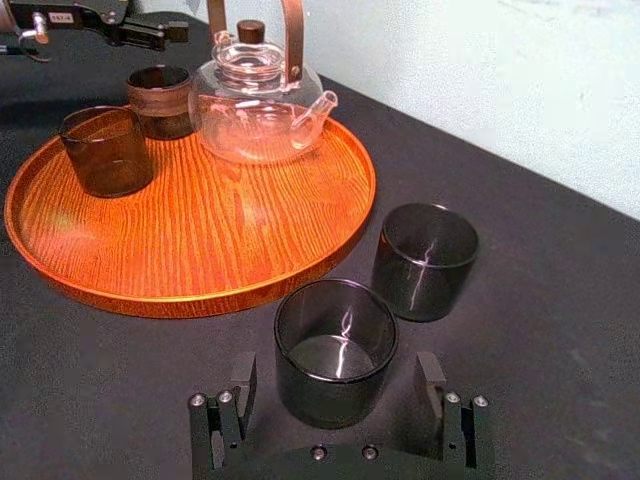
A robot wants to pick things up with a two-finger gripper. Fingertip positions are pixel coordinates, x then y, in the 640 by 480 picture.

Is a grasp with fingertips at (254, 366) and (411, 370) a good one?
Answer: Yes

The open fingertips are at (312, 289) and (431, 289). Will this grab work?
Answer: No

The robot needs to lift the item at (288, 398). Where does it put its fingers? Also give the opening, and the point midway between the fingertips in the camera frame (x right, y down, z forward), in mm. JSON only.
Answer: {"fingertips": [[261, 363], [400, 385]], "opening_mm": 87, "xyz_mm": [5, 80, 243]}

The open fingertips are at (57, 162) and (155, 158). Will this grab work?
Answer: Yes

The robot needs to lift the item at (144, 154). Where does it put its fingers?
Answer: [[57, 164], [158, 142]]

